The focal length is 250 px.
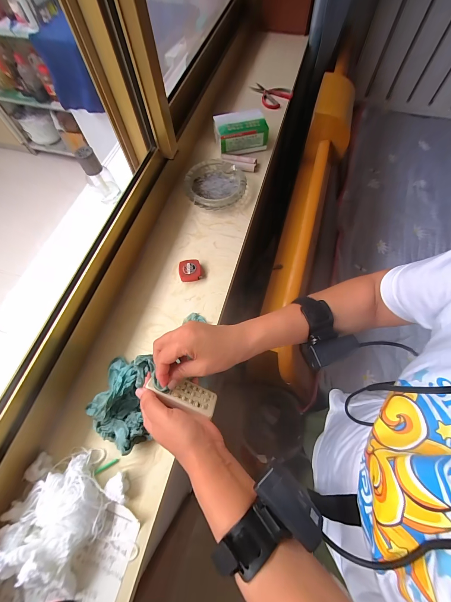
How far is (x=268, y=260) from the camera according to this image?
1.393 m

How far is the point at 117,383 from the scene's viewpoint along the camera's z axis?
16.45 inches

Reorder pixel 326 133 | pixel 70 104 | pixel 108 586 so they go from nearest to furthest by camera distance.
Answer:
pixel 108 586
pixel 326 133
pixel 70 104

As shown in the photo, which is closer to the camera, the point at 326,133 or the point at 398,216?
the point at 326,133

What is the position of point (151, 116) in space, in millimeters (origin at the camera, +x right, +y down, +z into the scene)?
(-149, -371, 508)

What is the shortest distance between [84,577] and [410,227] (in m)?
1.599

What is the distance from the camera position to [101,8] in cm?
37.6

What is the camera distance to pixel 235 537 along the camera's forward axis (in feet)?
0.752

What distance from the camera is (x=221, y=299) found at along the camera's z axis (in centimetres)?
52.7

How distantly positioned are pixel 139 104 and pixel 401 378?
0.624m

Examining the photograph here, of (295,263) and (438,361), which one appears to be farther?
(295,263)

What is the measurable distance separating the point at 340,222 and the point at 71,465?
1206 mm

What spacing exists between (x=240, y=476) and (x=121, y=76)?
0.647m

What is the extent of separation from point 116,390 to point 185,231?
375 mm

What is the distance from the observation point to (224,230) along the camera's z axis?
1.987 ft

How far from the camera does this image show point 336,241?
1112 millimetres

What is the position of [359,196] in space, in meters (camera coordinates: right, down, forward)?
(0.705, -0.547, 1.321)

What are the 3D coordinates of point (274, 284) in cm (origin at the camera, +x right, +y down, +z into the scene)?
(14.5, -4.9, 74.3)

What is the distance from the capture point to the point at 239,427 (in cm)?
119.8

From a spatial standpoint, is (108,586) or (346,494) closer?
(346,494)

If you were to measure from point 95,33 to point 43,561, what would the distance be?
767mm

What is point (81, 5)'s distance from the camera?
0.379 m

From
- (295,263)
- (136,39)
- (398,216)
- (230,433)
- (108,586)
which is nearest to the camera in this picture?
(108,586)
